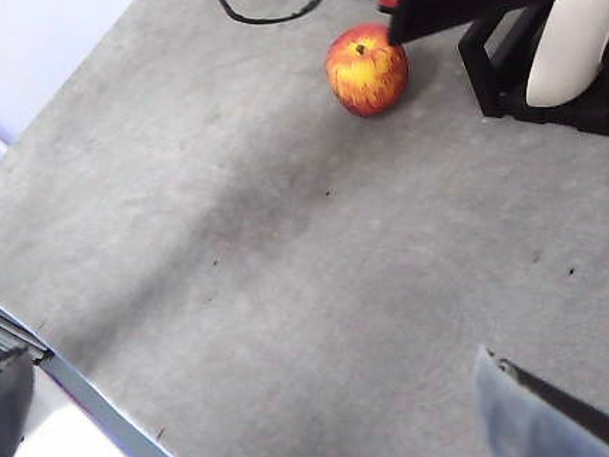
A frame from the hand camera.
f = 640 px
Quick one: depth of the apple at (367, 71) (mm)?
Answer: approximately 544 mm
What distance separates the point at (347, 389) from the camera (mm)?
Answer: approximately 452 mm
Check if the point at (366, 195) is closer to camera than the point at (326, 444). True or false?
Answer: false
